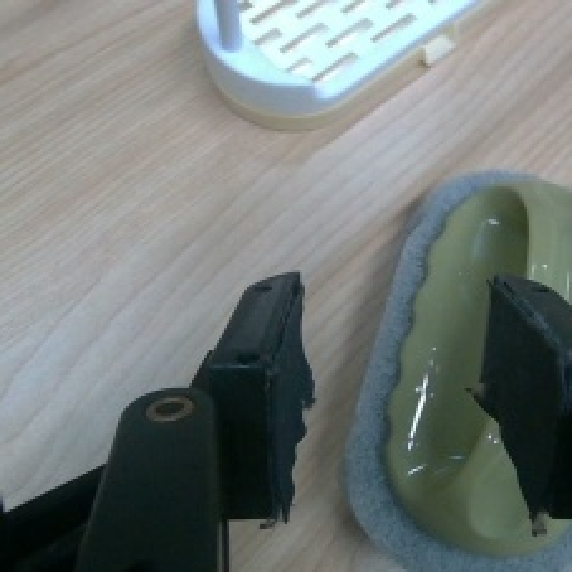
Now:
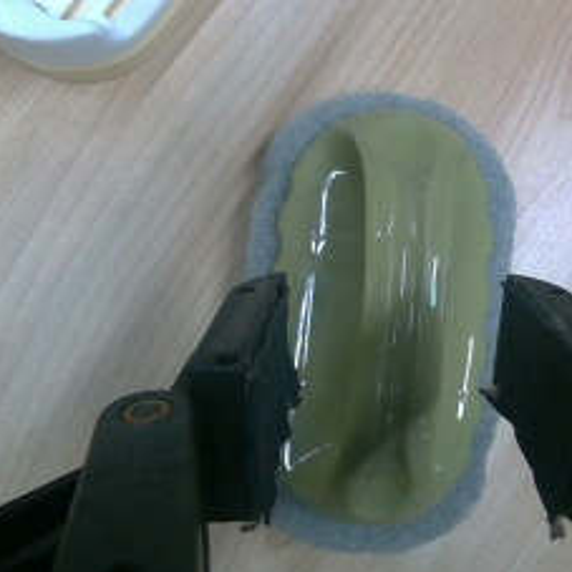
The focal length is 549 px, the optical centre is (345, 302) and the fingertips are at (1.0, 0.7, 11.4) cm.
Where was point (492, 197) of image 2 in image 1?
out of view
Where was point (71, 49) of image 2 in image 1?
[284, 96]
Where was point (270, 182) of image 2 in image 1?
[424, 224]
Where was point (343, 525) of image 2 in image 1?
[445, 552]
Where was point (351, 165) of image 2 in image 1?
[505, 216]
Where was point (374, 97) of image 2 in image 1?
[521, 176]
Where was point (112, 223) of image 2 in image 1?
[270, 239]
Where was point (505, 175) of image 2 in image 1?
out of view
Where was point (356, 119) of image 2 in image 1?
[512, 183]
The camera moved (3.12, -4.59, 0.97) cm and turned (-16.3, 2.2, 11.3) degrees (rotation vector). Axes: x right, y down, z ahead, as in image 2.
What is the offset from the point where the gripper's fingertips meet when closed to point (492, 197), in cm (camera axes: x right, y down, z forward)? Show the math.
In image 1: out of view, so can't triangulate
Depth by eye ≈ 17.5 cm
Right of the camera = (x − centre x) × depth / focal length = (492 − 345) × 17.5 / 549 = 4.7 cm
Down from the camera = (y − centre y) × depth / focal length = (197 − 302) × 17.5 / 549 = -3.3 cm
Offset = (right, down, depth) − fingertips = (4.7, -3.3, 17.5) − (1.0, 0.7, 11.4) = (3.7, -4.0, 6.1) cm
Between the fingers? no
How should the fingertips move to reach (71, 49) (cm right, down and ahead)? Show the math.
In image 1: (284, 96)
Lens distortion: small
With the camera's turn undone = (284, 96) rotated by (16.3, -2.2, -11.3) degrees = (187, -88)
Parallax in y = -88 − 49 = -137 px
Pixels from centre = -88 − 302 = -390 px
Depth = (focal length × move down − pixels from centre × move ahead) / parallax = (549 × (-4.59) − (-390) × 0.97) / (-137) = (-2519.91 − (-378.3)) / (-137) = -2141.61 / (-137) = 15.6 cm
Right of the camera ≈ -7.9 cm
Down from the camera ≈ -7.3 cm
Offset = (right, down, depth) − fingertips = (-7.9, -7.3, 15.6) − (1.0, 0.7, 11.4) = (-8.9, -8.0, 4.2) cm
Between the fingers? no
